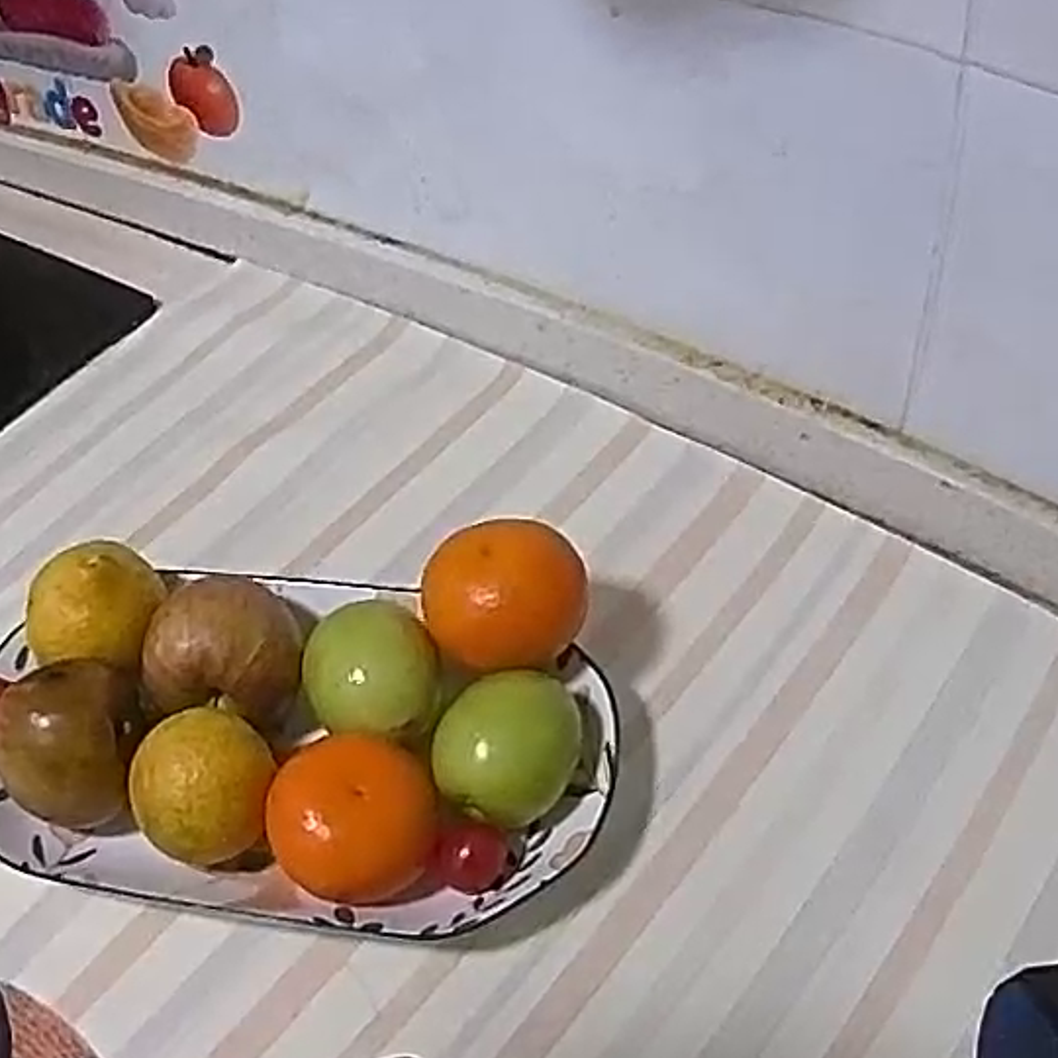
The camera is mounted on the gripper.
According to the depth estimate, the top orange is 452 millimetres from the camera.
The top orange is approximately 64 millimetres in width.
